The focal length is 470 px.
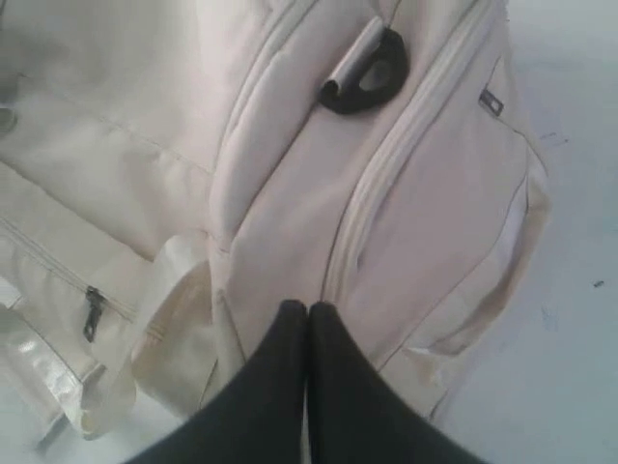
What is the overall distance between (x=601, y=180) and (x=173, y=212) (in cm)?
31.7

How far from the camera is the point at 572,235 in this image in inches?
13.74

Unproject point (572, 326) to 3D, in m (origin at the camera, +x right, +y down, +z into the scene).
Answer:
(0.178, 0.076, 0.324)

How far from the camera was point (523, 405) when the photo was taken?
309 millimetres

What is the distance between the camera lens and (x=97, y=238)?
34.2cm

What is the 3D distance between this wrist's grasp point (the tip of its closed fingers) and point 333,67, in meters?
0.138

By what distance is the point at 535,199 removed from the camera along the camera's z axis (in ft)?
1.129

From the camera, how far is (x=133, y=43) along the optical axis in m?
0.385

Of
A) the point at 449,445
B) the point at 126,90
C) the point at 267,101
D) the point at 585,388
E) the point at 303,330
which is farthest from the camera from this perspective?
the point at 126,90

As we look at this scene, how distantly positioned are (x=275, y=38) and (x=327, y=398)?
0.167 metres

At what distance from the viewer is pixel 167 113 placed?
369 millimetres

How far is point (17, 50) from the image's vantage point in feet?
1.292

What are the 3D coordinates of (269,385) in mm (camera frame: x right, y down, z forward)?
(-6, 28, 79)

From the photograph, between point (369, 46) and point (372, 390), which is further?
point (369, 46)

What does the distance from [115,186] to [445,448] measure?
32.9 centimetres

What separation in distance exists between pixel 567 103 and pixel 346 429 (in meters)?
0.406

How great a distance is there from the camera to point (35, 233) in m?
0.347

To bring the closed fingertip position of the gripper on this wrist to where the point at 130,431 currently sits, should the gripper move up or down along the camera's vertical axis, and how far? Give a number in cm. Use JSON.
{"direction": "down", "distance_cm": 12.8}

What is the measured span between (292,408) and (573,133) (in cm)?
38.6

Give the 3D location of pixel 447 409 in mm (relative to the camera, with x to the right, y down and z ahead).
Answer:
(92, 130, 317)

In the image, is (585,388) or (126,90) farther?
(126,90)

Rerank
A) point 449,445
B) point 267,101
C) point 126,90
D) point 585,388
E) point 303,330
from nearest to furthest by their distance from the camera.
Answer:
point 449,445, point 303,330, point 267,101, point 585,388, point 126,90

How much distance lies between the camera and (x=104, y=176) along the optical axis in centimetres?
35.2

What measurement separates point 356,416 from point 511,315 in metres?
0.299

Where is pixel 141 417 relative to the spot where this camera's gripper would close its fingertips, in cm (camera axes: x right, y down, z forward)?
(-12.2, 11.9, 23.5)

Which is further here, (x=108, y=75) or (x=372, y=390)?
(x=108, y=75)

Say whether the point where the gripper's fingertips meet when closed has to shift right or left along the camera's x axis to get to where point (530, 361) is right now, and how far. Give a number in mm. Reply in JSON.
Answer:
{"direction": "right", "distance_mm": 149}
